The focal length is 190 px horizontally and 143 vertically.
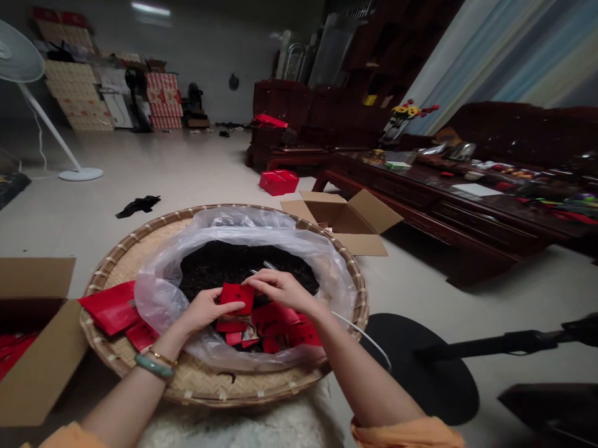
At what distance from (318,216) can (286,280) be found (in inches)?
51.65

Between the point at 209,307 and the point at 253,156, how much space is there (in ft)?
7.383

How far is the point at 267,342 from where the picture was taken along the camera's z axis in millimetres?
381

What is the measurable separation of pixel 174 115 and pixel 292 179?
4.116 m

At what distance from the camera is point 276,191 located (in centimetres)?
178.8

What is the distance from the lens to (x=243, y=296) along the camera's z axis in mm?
348

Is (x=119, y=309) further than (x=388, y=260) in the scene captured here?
No

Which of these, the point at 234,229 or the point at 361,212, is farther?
the point at 361,212

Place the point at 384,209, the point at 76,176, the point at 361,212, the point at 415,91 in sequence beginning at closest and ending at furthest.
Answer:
the point at 384,209 < the point at 361,212 < the point at 76,176 < the point at 415,91

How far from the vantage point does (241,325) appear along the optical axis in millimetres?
356

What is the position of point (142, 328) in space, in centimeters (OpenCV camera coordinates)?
(-31.5, 28.7, 33.4)

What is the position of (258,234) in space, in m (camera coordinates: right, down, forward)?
(-0.096, 0.031, 0.451)

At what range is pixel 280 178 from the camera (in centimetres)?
181.5

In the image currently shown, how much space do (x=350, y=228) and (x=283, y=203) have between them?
0.469 meters

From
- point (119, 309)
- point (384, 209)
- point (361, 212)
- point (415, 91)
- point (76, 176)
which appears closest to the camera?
point (119, 309)

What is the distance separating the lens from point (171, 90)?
10.631 ft

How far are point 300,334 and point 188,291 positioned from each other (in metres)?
0.267

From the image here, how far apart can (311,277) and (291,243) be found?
150 mm

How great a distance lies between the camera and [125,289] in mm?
393

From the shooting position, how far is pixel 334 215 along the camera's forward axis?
1504 millimetres

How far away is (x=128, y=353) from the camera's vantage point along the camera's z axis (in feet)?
1.006

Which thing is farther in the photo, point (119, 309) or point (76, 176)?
point (76, 176)

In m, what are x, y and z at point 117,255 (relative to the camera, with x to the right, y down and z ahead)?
(-0.499, 0.118, 0.437)
